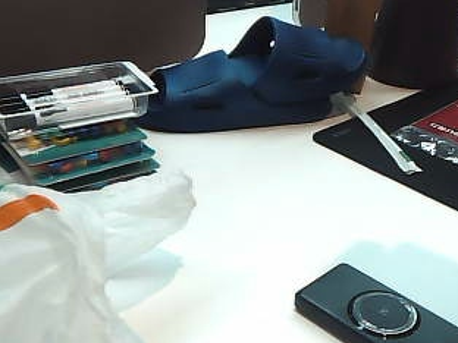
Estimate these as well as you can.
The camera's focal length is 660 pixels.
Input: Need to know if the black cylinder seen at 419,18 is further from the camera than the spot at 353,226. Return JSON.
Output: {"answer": true}
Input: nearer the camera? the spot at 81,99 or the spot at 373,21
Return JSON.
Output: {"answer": "spot at 81,99"}
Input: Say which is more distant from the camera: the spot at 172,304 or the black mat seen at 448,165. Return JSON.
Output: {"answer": "black mat seen at 448,165"}
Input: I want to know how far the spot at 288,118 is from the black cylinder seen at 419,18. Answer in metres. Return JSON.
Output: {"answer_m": 0.264}
